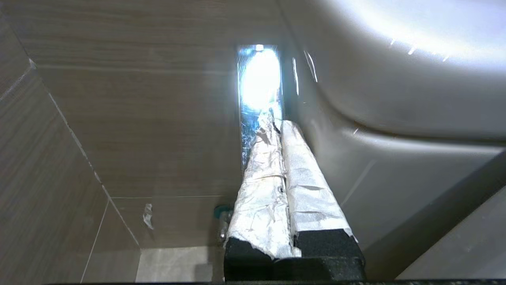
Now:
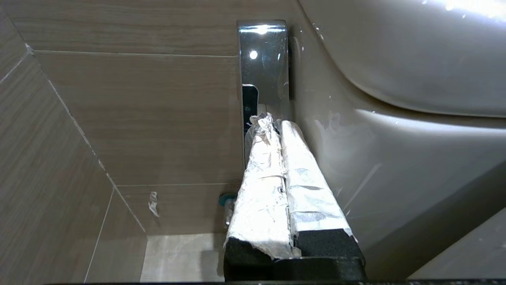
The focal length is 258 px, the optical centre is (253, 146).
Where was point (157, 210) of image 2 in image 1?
[151, 222]
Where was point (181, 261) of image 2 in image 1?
[175, 275]
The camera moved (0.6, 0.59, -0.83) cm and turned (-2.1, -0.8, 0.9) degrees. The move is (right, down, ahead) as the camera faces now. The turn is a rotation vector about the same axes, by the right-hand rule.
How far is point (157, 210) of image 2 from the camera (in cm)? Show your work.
Match in image 1: (151, 222)
Lens distortion: small
Corrected for the turn = (151, 222) rotated by (2.1, 0.8, -0.9) degrees = (157, 213)
Shift in y = 213 − 210 = 3 px, too small to triangulate
Depth ≈ 63.0 cm
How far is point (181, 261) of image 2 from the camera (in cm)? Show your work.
Match in image 1: (175, 275)
Lens distortion: small
Corrected for the turn = (175, 275) rotated by (2.1, 0.8, -0.9) degrees = (182, 264)
Shift in y = 264 − 261 = 3 px, too small to triangulate
Depth ≈ 73.1 cm
